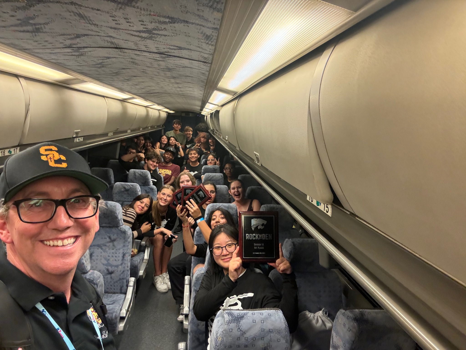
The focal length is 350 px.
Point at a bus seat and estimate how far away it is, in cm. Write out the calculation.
Location: (114, 265)
Endpoints: (108, 201), (120, 331)
Size in the image = sqrt((120 - 108)^2 + (331 - 201)^2) = 131 px
Physical size ≈ 89.8 cm
Distance = focal length * physical size / size in the image = 350 * 89.8 / 131 = 239.9 cm
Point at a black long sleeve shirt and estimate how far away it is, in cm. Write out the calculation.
Location: (246, 295)
Endpoints: (196, 294), (297, 297)
Size in the image = sqrt((297 - 196)^2 + (297 - 294)^2) = 101 px
Physical size ≈ 49.9 cm
Distance = focal length * physical size / size in the image = 350 * 49.9 / 101 = 172.9 cm
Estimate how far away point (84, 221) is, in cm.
114.1
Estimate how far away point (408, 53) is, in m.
0.73
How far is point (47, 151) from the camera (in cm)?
109.1
